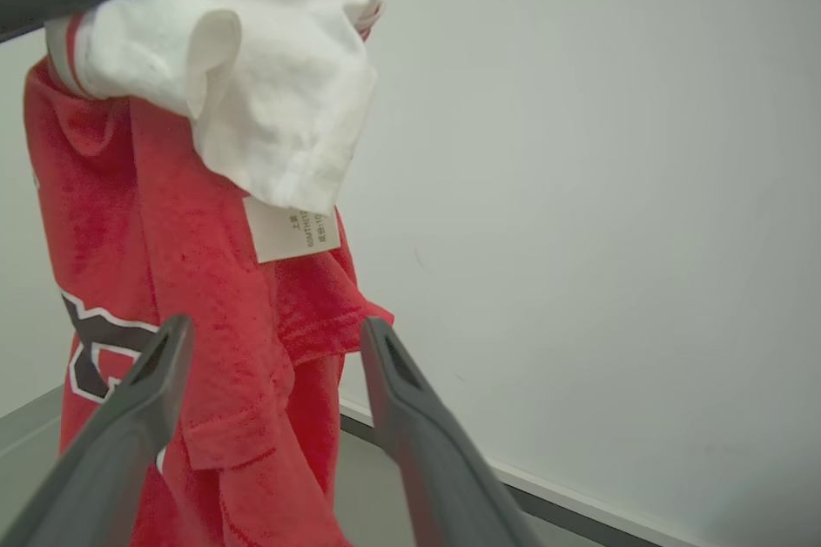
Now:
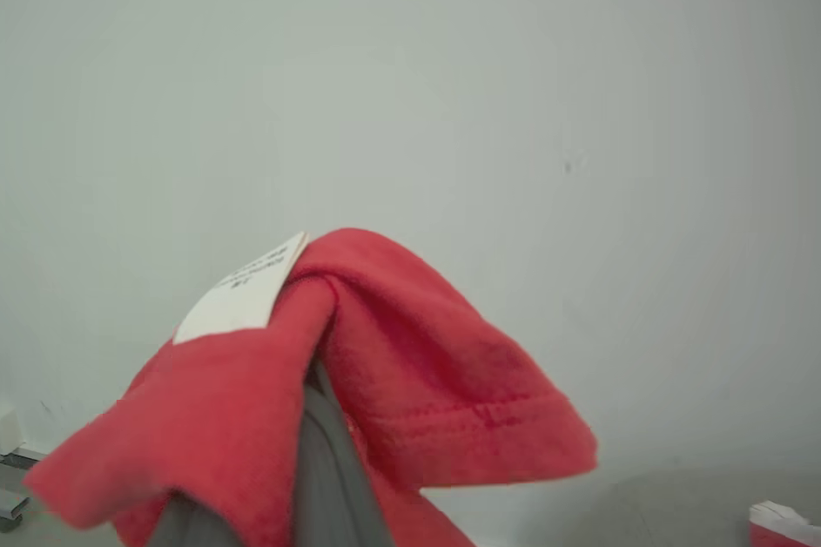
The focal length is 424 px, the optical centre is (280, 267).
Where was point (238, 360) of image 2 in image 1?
moved
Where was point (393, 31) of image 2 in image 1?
out of view
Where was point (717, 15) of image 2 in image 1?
out of view
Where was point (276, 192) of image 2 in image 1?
[496, 81]
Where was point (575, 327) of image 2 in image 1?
out of view
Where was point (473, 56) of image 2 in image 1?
out of view
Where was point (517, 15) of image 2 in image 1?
out of view
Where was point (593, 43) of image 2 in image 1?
out of view
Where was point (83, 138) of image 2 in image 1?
hidden
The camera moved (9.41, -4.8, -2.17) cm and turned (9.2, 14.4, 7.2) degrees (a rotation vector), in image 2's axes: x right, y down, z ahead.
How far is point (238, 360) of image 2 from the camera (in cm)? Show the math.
In image 1: it moved, so can't triangulate
Estimated depth ≈ 7.4 cm
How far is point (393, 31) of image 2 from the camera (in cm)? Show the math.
In image 1: out of view, so can't triangulate
Estimated depth ≈ 44.8 cm
